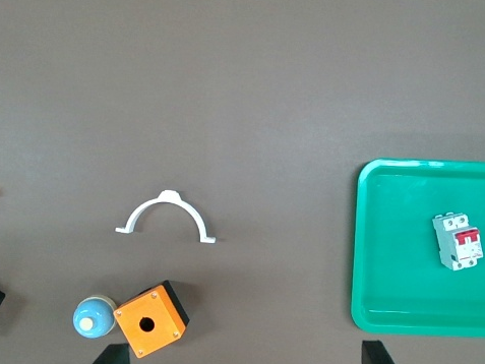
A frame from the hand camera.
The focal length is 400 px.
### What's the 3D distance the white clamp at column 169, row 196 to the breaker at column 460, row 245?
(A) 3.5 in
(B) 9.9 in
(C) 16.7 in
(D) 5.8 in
(C)

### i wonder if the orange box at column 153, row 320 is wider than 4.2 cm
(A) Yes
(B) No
(A)

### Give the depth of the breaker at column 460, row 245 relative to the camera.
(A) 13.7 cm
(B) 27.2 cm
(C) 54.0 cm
(C)

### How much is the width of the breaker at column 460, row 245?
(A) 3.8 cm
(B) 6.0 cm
(B)

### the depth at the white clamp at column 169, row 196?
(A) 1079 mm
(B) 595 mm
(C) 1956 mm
(B)

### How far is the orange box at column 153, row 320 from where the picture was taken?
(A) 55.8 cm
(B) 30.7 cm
(A)

